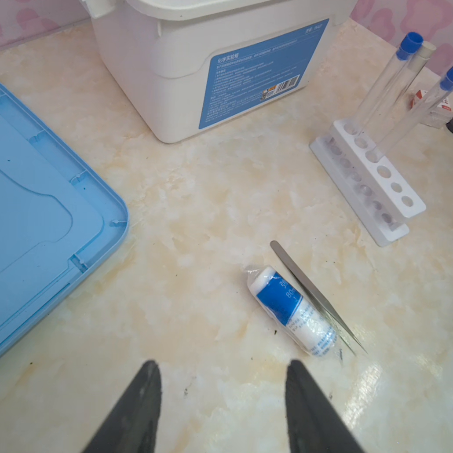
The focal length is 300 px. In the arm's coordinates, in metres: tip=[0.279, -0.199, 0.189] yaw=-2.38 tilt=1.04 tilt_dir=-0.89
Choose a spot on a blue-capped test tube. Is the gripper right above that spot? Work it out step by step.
Blue-capped test tube: pixel (412, 40)
Where the gripper would land: (184, 398)
Gap right in the image ≈ 0.182 m
Gap up in the image ≈ 0.256 m
Image right, in the arm's axes = (cos(yaw), sin(yaw)) = (cos(-2.38), sin(-2.38)) = (-0.724, -0.690)
Image up, in the arm's axes = (-sin(yaw), cos(yaw)) = (0.690, -0.724)
Move = gap right × image right + gap up × image up = 0.182 × (-0.724, -0.690) + 0.256 × (0.690, -0.724) = (0.045, -0.311) m
Target = tip + move = (0.279, -0.199) + (0.045, -0.311) = (0.324, -0.510) m
Length of the move = √(0.045² + (-0.311)²) = 0.314 m
Lined up (within 0.02 m)? 0.314 ≥ 0.02, so no
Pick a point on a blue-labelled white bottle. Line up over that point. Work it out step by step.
Blue-labelled white bottle: pixel (280, 299)
Where the gripper would land: (184, 398)
Gap right in the image ≈ 0.082 m
Gap up in the image ≈ 0.073 m
Image right, in the arm's axes = (cos(yaw), sin(yaw)) = (cos(-2.38), sin(-2.38)) = (-0.724, -0.690)
Image up, in the arm's axes = (-sin(yaw), cos(yaw)) = (0.690, -0.724)
Move = gap right × image right + gap up × image up = 0.082 × (-0.724, -0.690) + 0.073 × (0.690, -0.724) = (-0.009, -0.109) m
Target = tip + move = (0.279, -0.199) + (-0.009, -0.109) = (0.270, -0.308) m
Length of the move = √((-0.009)² + (-0.109)²) = 0.109 m
Lined up before the move (within 0.02 m)? 0.109 ≥ 0.02, so no
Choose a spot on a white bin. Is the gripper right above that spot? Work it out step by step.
White bin: pixel (206, 55)
Where the gripper would land: (184, 398)
Gap right in the image ≈ -0.002 m
Gap up in the image ≈ 0.260 m
Image right, in the arm's axes = (cos(yaw), sin(yaw)) = (cos(-2.38), sin(-2.38)) = (-0.724, -0.690)
Image up, in the arm's axes = (-sin(yaw), cos(yaw)) = (0.690, -0.724)
Move = gap right × image right + gap up × image up = -0.002 × (-0.724, -0.690) + 0.260 × (0.690, -0.724) = (0.181, -0.187) m
Target = tip + move = (0.279, -0.199) + (0.181, -0.187) = (0.460, -0.386) m
Length of the move = √(0.181² + (-0.187)²) = 0.260 m
Lined up (within 0.02 m)? 0.260 ≥ 0.02, so no
